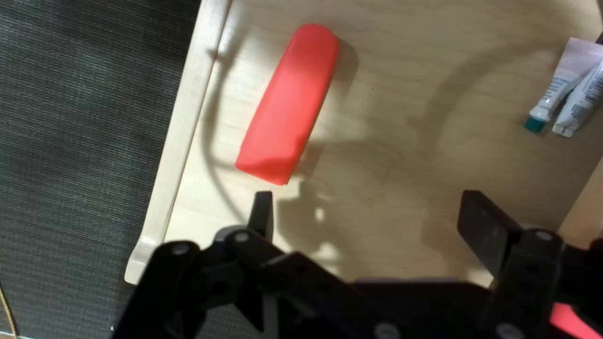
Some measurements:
dist the green cap near column 536, row 124 to the point at column 251, row 36?
=> approximately 21.8 cm
So how far away from us is the green cap near column 536, row 124 in this picture?
=> approximately 25.6 cm
Depth of the point at column 548, row 182 from the viewer?
=> approximately 27.8 cm
Next, the distance between the point at column 426, row 32 and the point at column 377, row 221.
=> approximately 15.0 cm
please estimate depth for the point at column 426, row 32
=> approximately 24.3 cm
How far from the camera would you say the point at column 377, row 221 is?
=> approximately 29.0 cm
Which of the point at column 251, row 36 and the point at column 537, row 259 is at the greater distance from the camera?
=> the point at column 251, row 36
